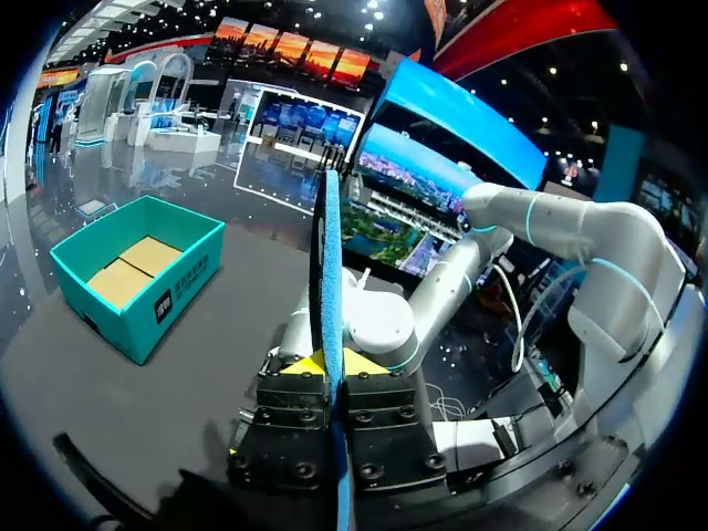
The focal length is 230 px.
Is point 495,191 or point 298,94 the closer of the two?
point 495,191

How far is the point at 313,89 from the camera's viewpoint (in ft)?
13.356

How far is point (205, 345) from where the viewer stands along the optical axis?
387mm

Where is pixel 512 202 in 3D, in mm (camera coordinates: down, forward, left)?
(-120, 361, -324)

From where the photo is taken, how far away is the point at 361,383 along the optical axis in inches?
3.29

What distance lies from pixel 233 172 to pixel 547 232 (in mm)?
4460

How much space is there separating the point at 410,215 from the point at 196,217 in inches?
78.59

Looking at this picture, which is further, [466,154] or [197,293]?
[466,154]

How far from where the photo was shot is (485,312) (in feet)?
9.676

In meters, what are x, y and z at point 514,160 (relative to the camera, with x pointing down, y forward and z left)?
(-1.040, 1.726, -1.691)

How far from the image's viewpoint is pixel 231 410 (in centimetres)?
30.6

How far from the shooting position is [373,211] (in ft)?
7.163

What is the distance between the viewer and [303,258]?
82.3 cm

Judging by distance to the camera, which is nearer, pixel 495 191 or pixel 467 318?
pixel 495 191

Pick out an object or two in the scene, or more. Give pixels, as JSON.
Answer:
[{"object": "insole", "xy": [328, 254]}]

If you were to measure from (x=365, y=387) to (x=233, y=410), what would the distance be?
14.32 inches

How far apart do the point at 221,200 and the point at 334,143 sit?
2940 millimetres

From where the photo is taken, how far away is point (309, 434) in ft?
0.203
